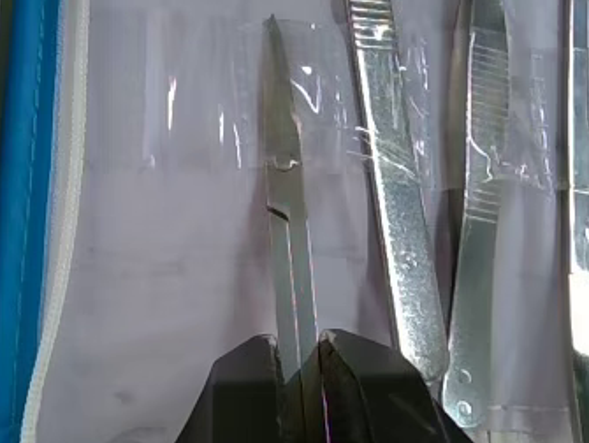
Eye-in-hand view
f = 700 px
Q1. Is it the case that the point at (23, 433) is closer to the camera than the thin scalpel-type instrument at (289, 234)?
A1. yes

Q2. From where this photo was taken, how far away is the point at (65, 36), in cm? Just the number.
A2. 13.0

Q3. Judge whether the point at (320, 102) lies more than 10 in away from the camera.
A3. no

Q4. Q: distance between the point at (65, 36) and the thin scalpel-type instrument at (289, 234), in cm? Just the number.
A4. 5.6

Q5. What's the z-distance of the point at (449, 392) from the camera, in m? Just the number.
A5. 0.128

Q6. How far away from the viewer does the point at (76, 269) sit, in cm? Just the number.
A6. 12.1

